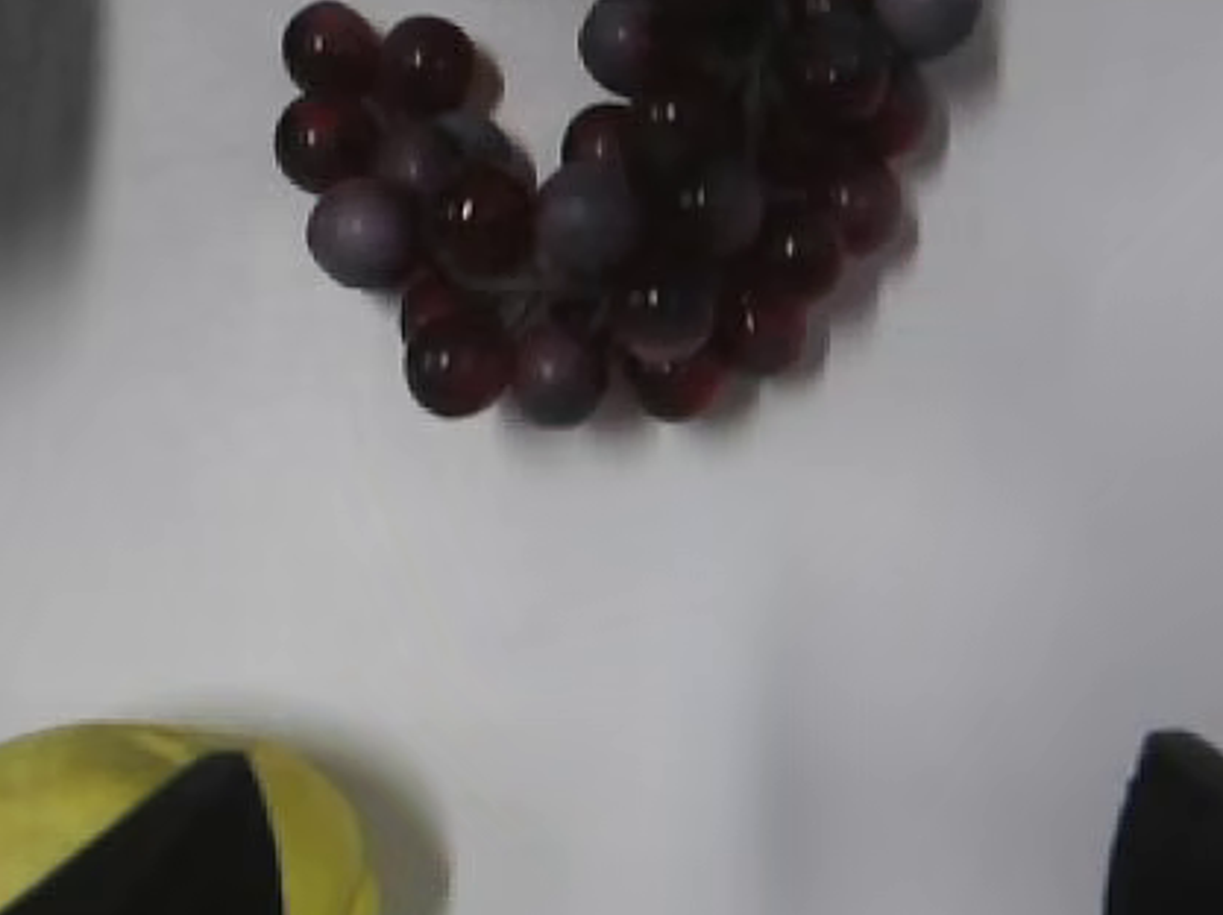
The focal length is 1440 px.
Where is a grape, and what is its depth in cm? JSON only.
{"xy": [655, 180], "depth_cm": 24.7}
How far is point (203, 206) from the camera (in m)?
0.291
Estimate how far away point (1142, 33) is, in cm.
28.6
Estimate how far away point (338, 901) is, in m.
0.260
